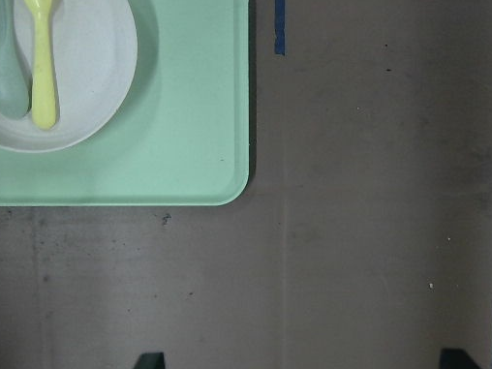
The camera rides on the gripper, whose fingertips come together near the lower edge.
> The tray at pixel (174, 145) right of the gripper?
no
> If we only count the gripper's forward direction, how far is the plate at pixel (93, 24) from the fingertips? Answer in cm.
29.0 cm
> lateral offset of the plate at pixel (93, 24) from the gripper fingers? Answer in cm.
left: 18.0 cm
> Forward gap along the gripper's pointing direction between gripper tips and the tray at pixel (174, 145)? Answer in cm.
29.6 cm
